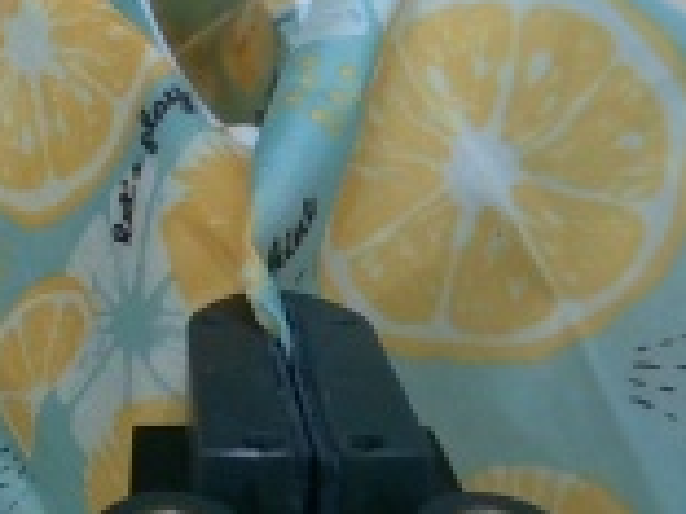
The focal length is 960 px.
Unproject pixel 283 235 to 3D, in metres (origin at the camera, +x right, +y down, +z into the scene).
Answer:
(-0.008, -0.003, 0.131)

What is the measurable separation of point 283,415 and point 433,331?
0.190ft

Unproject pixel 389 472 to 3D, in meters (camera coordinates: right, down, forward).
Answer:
(0.004, 0.018, 0.080)

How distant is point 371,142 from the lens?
146 millimetres

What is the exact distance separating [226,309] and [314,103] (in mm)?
37

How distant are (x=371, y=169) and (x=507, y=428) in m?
0.042

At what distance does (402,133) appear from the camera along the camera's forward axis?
146mm

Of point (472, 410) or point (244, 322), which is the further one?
point (472, 410)

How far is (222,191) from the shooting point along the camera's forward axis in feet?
0.426

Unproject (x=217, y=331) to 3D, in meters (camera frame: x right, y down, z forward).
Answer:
(-0.014, 0.008, 0.105)

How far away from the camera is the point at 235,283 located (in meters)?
0.125

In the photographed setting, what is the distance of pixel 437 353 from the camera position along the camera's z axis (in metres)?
0.141

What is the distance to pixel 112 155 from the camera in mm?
145

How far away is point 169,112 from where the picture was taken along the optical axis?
137 millimetres

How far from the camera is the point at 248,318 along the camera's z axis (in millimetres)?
112

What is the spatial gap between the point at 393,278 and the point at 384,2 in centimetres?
4.2

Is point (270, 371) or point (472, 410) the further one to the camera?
point (472, 410)

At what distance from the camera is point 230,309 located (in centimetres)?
11.6

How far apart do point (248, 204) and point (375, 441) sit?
5.3 cm
